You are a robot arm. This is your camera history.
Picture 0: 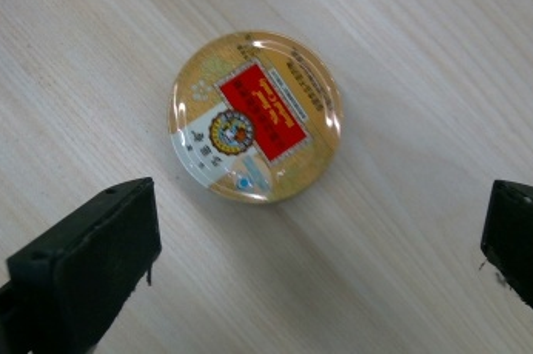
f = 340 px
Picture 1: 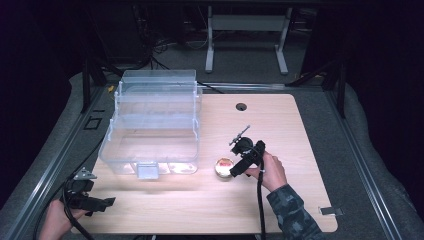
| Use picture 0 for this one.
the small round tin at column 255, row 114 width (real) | 0.067m |
